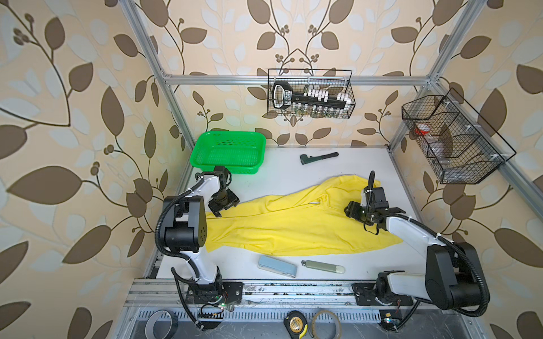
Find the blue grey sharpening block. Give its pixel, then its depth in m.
(267, 263), 0.785 m
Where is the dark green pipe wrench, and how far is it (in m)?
(304, 159), 1.156 m
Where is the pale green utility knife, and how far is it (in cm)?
(326, 267), 81.1 cm
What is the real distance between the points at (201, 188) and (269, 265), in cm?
40.3
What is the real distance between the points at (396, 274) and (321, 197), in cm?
42.6
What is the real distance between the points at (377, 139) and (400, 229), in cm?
76.4
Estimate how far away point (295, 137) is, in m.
1.220
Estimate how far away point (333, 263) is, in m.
0.827
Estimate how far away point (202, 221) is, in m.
0.520
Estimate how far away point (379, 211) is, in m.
0.660
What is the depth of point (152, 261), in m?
0.881
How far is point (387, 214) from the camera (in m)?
0.633
